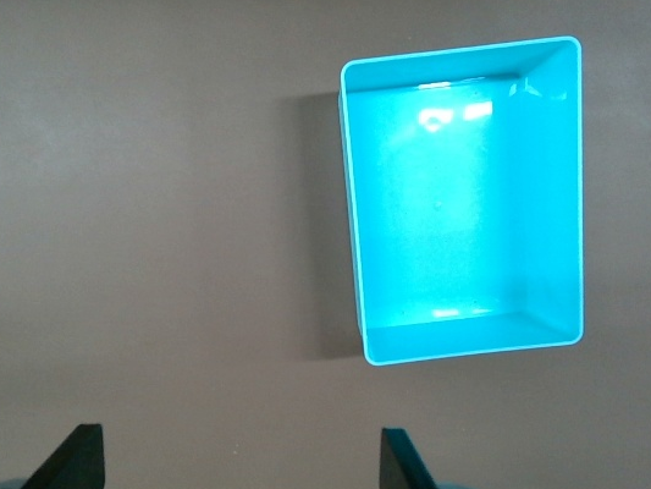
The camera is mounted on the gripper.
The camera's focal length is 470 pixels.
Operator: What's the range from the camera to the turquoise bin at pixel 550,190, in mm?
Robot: 531 mm.
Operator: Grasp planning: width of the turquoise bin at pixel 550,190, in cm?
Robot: 24.3 cm.
